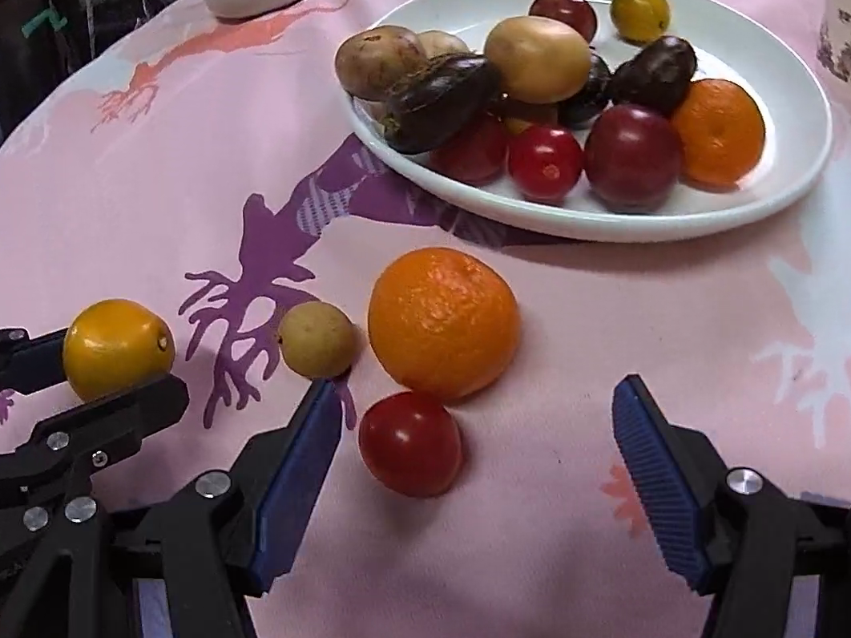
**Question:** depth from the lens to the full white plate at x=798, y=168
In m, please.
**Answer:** approximately 0.176 meters

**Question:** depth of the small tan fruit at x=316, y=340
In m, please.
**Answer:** approximately 0.146 meters

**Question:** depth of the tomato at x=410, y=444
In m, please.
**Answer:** approximately 0.127 meters

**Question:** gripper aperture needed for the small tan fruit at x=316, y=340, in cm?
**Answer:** approximately 2.7 centimeters

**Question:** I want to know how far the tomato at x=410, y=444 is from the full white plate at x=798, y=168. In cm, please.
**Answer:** approximately 18.5 centimeters

